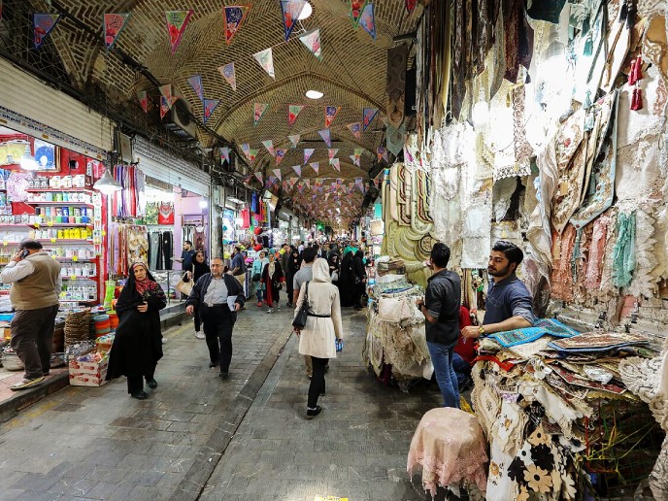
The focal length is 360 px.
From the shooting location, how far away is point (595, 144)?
251 centimetres

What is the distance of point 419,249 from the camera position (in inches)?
225

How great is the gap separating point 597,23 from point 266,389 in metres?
4.61

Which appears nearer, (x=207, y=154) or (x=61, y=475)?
(x=61, y=475)

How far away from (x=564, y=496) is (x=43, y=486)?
329 cm

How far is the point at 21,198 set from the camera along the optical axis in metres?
6.60

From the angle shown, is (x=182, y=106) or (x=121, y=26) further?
(x=182, y=106)

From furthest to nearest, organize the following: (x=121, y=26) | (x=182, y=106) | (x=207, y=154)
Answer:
(x=207, y=154)
(x=182, y=106)
(x=121, y=26)

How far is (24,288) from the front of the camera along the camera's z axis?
157 inches

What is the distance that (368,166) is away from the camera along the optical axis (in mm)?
17894

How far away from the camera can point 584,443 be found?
155cm

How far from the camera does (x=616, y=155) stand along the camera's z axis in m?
2.37

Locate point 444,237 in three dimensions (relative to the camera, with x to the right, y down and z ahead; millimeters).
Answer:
(1457, -176, 4839)

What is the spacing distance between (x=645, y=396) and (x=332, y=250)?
13.3 meters

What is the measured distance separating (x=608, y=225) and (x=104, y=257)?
25.2 ft

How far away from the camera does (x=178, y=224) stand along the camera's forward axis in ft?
35.5

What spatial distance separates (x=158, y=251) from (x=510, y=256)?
10194mm

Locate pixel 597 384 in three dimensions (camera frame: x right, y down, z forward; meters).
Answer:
(1.13, 0.58, 1.59)

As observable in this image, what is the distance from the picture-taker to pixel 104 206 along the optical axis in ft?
22.3

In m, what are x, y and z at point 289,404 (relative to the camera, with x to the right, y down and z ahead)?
(-0.50, 1.71, 3.94)

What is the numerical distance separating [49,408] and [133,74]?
644 cm

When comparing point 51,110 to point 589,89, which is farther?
point 51,110

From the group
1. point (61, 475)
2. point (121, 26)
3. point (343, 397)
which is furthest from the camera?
point (121, 26)
